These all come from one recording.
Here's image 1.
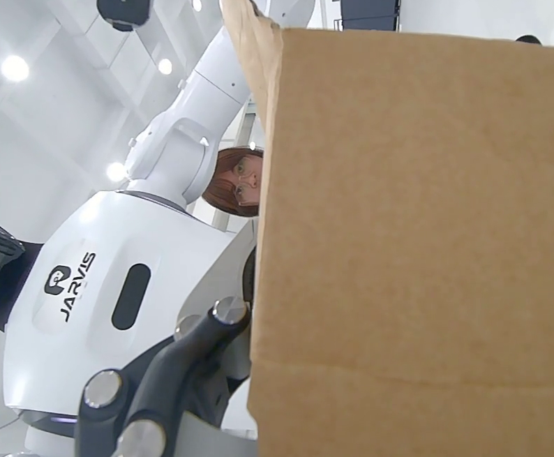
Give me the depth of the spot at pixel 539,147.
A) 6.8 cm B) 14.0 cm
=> A
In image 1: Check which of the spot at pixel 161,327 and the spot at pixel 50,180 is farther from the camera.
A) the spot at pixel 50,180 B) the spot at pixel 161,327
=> A
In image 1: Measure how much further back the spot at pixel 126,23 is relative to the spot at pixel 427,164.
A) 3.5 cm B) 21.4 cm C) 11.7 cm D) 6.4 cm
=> D
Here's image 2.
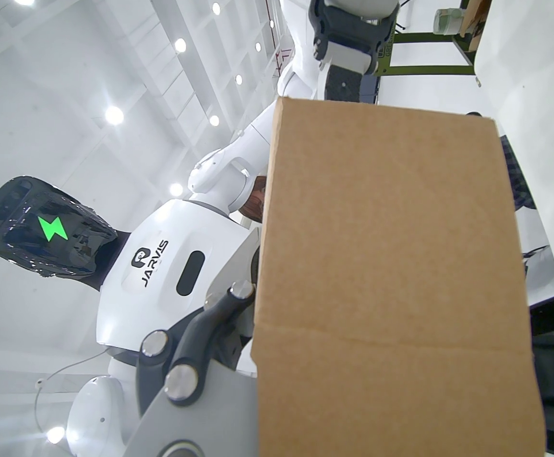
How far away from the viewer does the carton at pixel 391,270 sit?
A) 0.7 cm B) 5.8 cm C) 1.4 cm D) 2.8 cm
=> B
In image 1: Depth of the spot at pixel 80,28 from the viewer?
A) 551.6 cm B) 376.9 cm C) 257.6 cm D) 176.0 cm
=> B
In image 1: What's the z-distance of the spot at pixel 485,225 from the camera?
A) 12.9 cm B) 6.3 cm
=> B
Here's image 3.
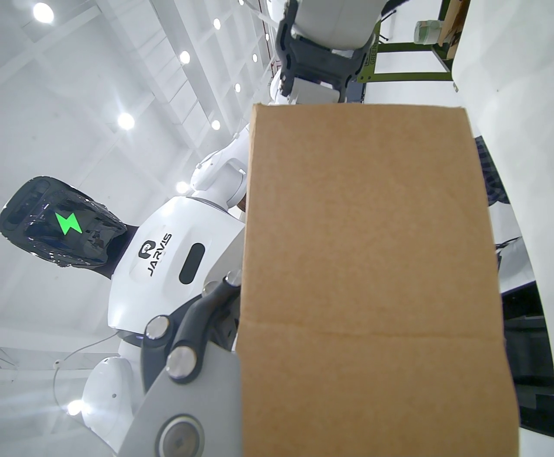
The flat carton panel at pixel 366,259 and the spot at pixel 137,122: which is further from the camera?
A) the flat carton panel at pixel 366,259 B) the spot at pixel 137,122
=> B
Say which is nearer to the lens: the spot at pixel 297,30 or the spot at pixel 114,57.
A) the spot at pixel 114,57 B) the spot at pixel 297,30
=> B
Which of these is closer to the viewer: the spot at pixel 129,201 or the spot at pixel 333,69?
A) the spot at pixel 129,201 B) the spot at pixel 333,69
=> B
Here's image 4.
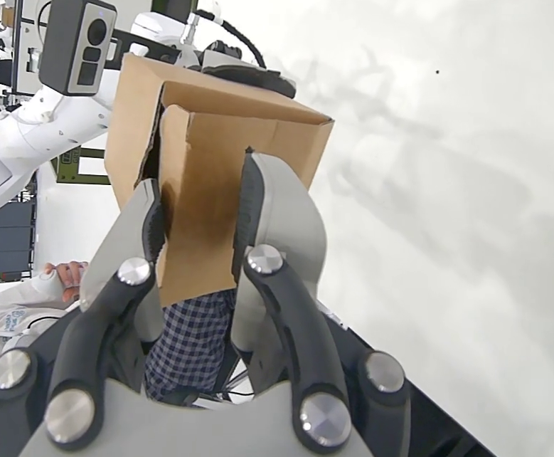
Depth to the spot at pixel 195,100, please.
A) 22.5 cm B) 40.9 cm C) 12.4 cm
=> C
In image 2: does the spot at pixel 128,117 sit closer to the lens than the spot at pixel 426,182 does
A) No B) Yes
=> A
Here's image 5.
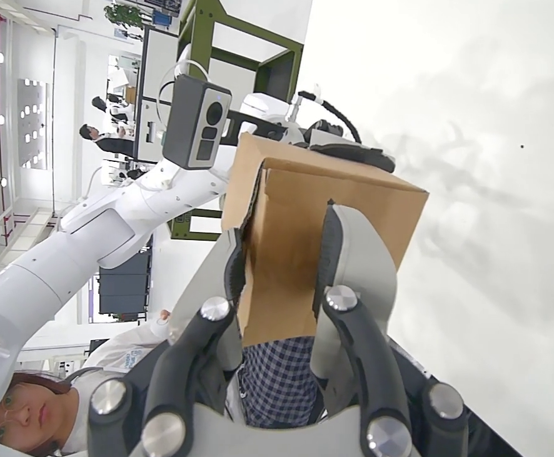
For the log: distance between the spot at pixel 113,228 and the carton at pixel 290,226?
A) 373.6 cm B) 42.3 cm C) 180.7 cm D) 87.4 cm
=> B
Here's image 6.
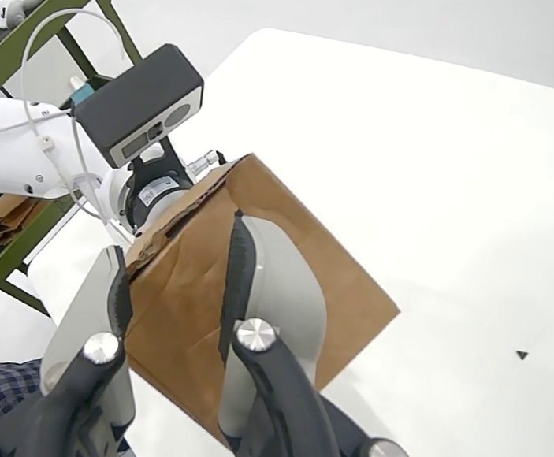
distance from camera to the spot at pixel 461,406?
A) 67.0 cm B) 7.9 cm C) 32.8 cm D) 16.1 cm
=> C
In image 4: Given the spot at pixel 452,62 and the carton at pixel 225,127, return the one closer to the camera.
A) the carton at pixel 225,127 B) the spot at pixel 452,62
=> A
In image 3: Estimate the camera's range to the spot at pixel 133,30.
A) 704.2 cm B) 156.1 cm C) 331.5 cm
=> C
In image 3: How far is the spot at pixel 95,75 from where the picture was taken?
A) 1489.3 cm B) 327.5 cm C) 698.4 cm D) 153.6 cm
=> B
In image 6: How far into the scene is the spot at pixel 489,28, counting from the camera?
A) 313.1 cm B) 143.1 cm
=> B
